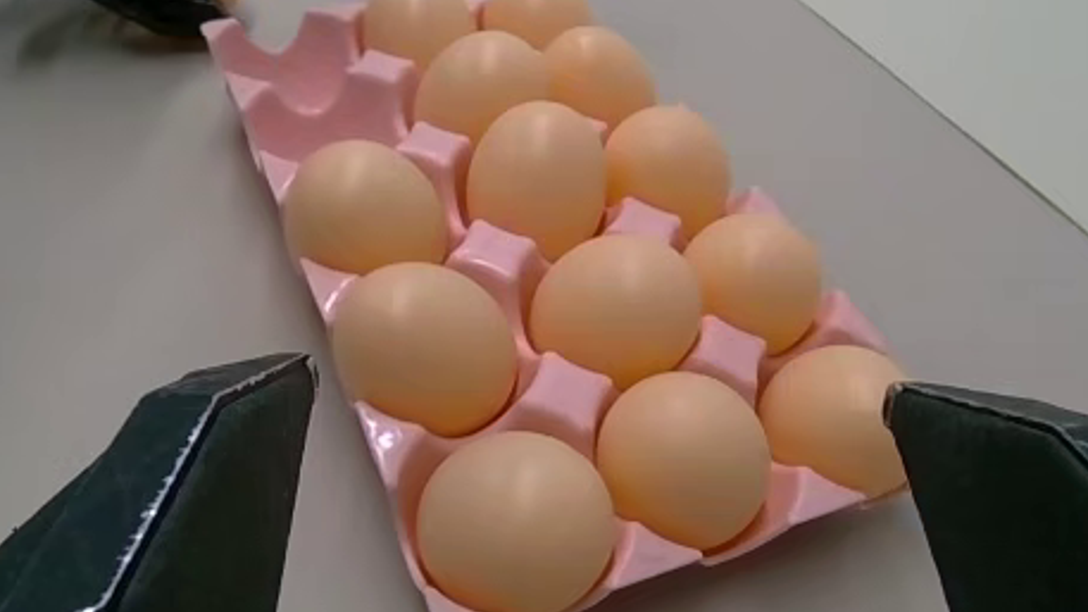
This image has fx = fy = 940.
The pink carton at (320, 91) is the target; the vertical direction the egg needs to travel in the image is up.
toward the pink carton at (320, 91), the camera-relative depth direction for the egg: farther
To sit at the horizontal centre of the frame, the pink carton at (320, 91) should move right.
